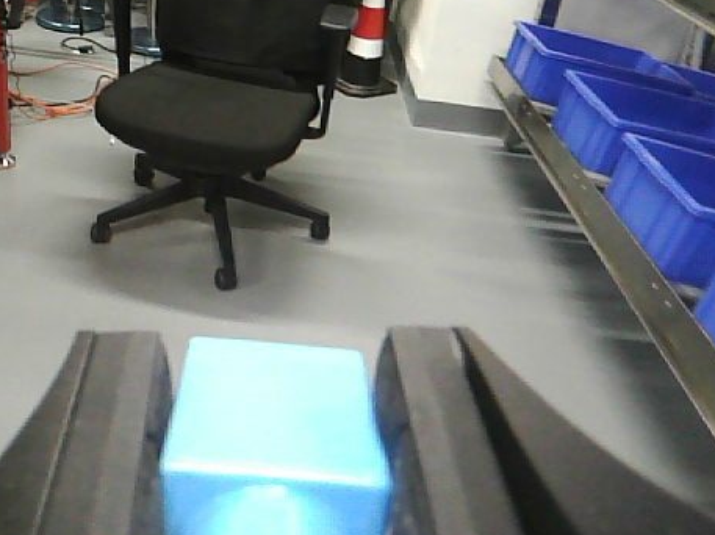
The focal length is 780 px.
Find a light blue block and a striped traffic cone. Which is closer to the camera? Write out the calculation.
Light blue block: pixel (273, 466), depth ≈ 9.2 cm
Striped traffic cone: pixel (362, 80), depth ≈ 306.4 cm
Comparison: 9.2 < 306.4
Closer to the camera: light blue block
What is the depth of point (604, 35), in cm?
257.9
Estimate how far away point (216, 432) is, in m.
0.095
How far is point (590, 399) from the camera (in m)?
1.649
